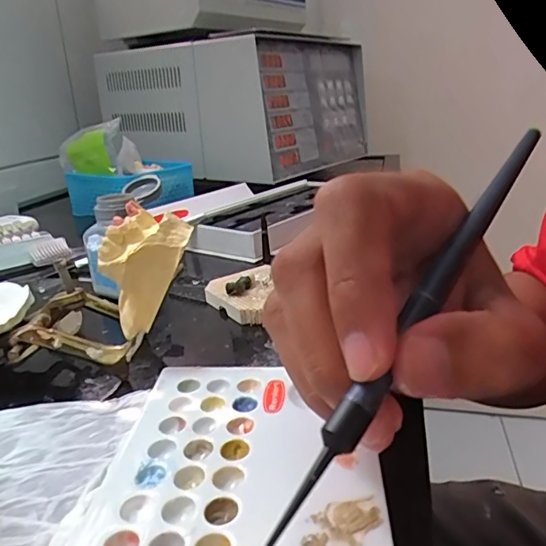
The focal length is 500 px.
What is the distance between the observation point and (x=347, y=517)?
0.148 meters

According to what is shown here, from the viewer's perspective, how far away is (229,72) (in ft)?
2.501

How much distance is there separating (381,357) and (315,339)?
0.062 feet

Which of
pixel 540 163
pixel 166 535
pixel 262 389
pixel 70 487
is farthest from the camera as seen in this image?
pixel 540 163

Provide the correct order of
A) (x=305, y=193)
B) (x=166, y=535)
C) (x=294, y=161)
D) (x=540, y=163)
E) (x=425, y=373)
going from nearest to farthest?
(x=425, y=373)
(x=166, y=535)
(x=305, y=193)
(x=294, y=161)
(x=540, y=163)

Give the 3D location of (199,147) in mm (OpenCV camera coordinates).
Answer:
(-112, -192, 761)

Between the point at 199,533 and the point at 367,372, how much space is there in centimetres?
7.5

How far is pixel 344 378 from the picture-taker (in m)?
0.124

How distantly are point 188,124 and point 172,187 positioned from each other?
141mm

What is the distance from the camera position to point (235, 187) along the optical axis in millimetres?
642

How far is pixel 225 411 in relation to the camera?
20.1cm

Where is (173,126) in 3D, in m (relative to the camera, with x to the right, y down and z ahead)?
(-0.155, -0.229, 0.774)

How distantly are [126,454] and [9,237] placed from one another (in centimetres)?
35.1

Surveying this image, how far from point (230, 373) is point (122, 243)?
0.077 metres

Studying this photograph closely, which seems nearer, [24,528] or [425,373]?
[425,373]

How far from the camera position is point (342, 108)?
86.2 cm

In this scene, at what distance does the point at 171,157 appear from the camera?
75.0cm

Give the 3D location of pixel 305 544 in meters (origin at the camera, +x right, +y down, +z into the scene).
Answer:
(0.009, 0.076, 0.140)

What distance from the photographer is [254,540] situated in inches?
5.59

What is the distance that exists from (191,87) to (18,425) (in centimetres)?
61.0

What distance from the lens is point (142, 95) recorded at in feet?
2.624

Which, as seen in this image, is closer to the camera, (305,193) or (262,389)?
(262,389)

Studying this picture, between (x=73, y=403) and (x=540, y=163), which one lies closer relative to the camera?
(x=73, y=403)
